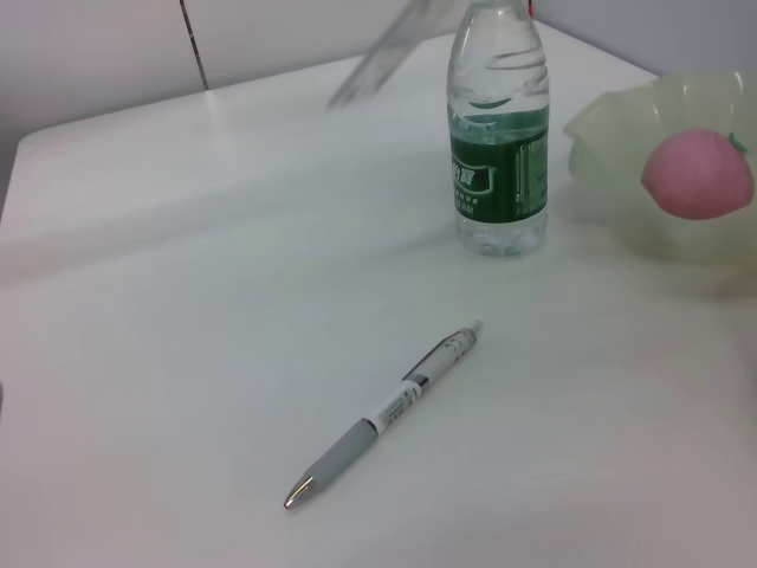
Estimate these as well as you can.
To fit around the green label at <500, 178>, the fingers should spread 2.2 inches.
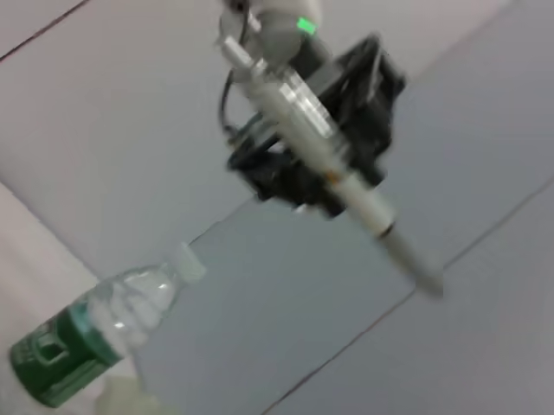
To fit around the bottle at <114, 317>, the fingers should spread 2.2 inches.
